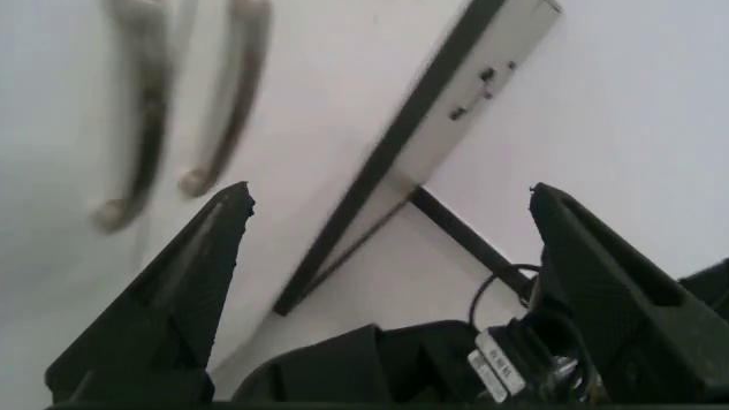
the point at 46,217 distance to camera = 5.5 inches.
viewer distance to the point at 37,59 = 4.5 inches.
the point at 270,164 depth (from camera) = 11.2 inches.
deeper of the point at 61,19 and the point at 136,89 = The point at 136,89.
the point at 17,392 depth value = 6.9 inches.
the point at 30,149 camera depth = 4.9 inches.
